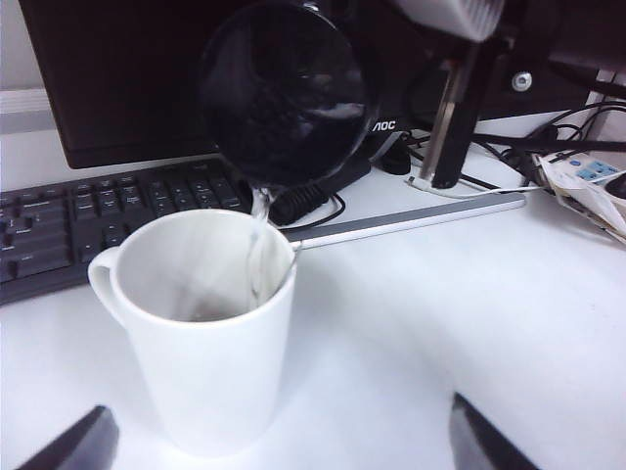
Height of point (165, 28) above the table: 18.0 cm
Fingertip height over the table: 17.8 cm
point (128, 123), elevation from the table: 11.2 cm
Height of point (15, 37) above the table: 14.9 cm
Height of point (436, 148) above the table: 18.7 cm
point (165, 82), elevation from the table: 14.3 cm
